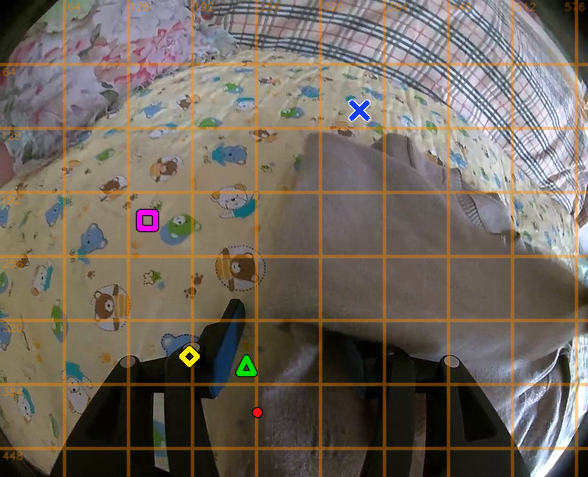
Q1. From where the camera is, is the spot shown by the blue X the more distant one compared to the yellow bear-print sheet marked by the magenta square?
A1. yes

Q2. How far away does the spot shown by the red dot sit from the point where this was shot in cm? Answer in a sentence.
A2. From the viewpoint of this photo, the spot shown by the red dot is 9.4 cm away.

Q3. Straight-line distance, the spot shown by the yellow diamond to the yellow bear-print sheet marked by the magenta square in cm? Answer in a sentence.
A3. Measured point to point, the spot shown by the yellow diamond and the yellow bear-print sheet marked by the magenta square are 11.3 cm apart.

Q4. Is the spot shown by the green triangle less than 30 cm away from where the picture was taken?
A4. yes

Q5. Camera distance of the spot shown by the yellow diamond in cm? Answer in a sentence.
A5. The distance between the lens and the spot shown by the yellow diamond is 7.1 cm.

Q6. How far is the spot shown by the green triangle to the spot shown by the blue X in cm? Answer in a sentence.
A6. The distance from the spot shown by the green triangle to the spot shown by the blue X is 29.4 cm.

